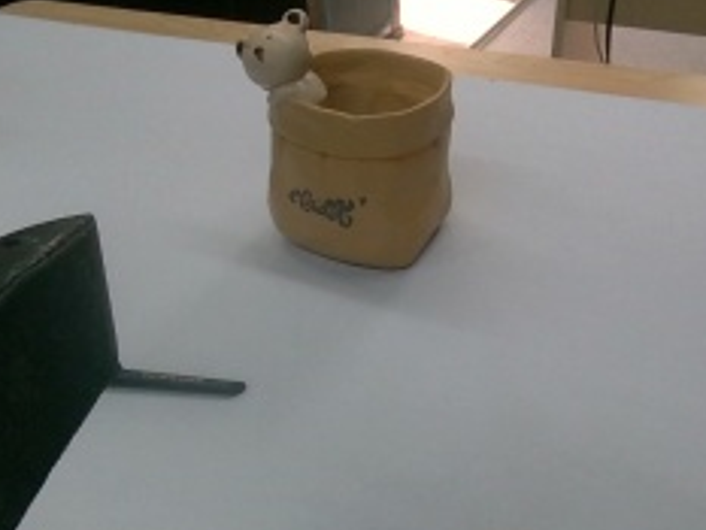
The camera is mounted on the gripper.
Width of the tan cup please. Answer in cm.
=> 7.6 cm
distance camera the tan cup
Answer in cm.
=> 26.7 cm
